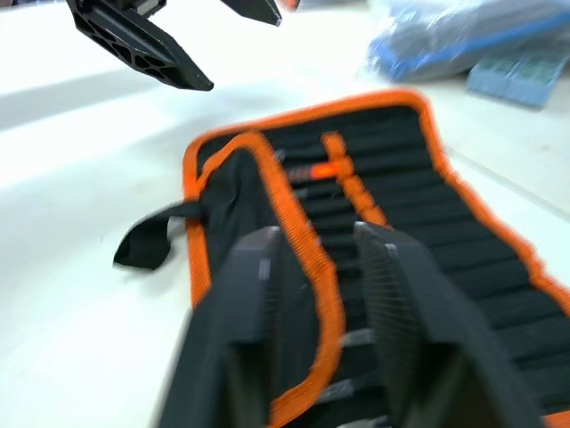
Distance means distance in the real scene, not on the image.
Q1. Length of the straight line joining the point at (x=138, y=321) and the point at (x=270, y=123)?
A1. The distance is about 14.6cm.

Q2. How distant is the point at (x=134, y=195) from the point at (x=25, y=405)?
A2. They're about 11.5cm apart.

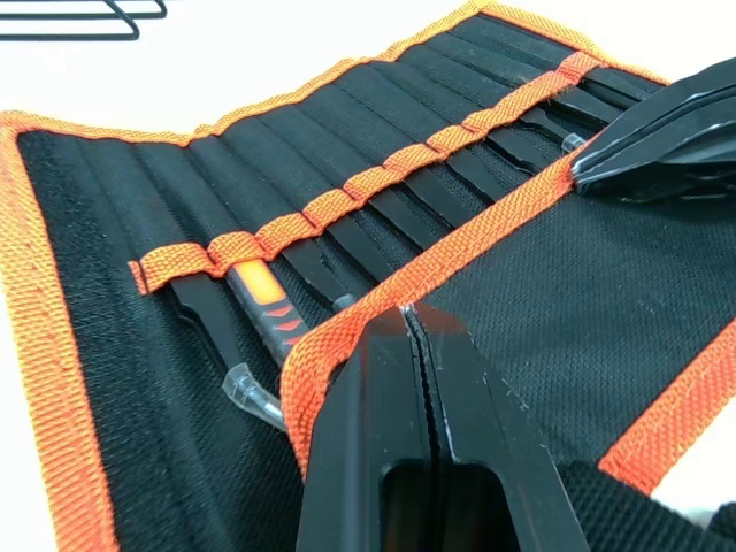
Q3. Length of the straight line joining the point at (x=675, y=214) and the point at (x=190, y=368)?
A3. The distance is about 13.3cm.

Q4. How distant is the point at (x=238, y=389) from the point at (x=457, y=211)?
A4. They're about 7.6cm apart.

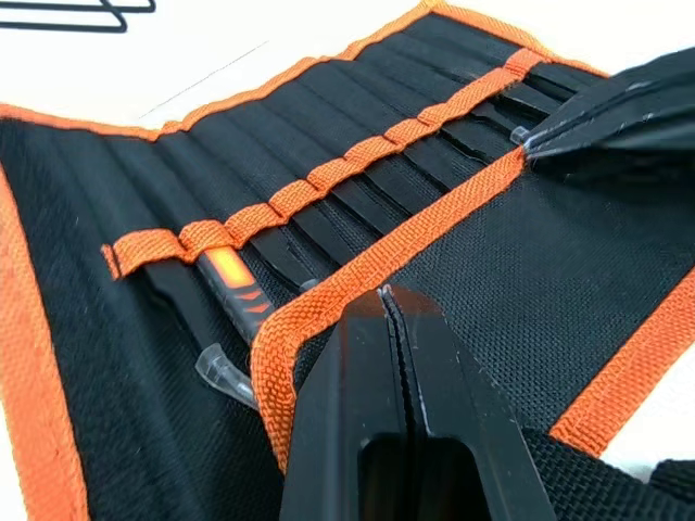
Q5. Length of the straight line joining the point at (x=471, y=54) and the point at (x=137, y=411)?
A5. The distance is about 17.3cm.

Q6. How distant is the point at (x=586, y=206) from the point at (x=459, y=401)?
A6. They're about 9.1cm apart.

